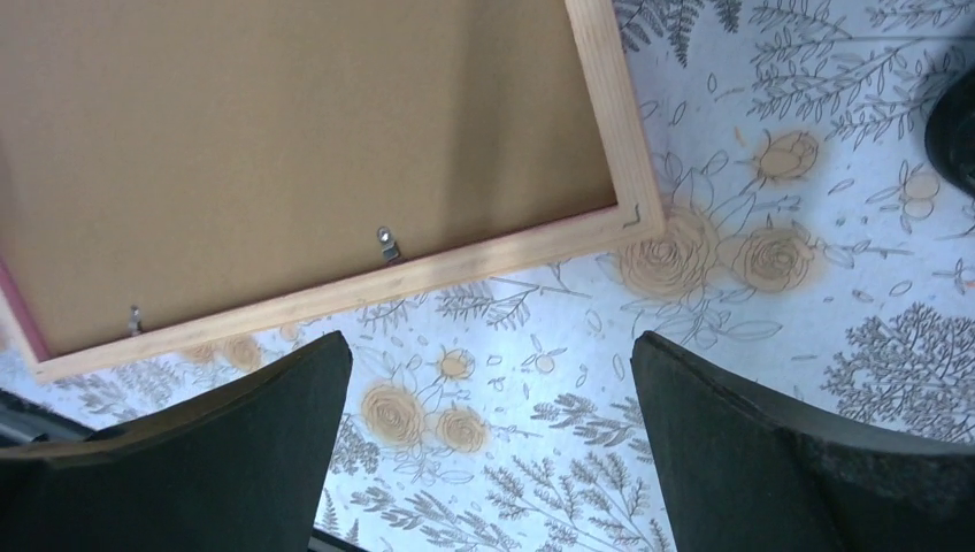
Which one's closer to the fingers, the small metal clip located at (388, 242) or the brown board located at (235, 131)?
the small metal clip
